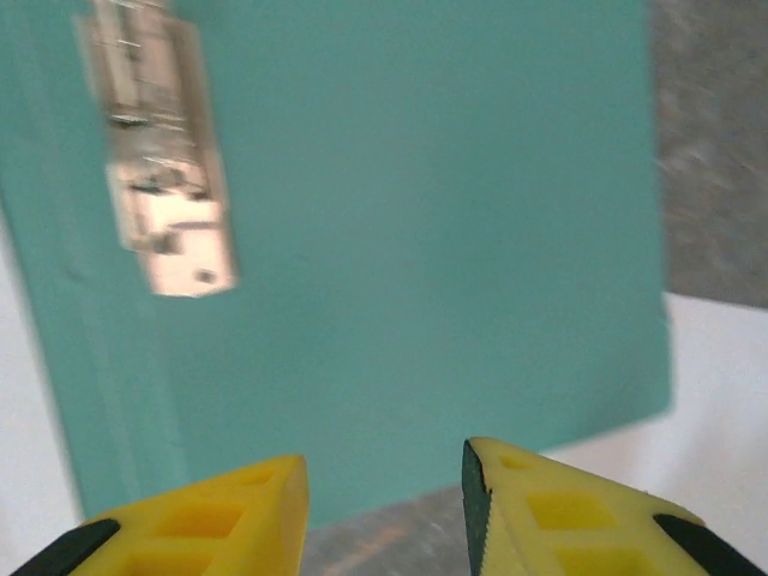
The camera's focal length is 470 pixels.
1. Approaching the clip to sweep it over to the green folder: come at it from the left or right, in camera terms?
left
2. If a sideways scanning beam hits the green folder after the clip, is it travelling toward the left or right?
right
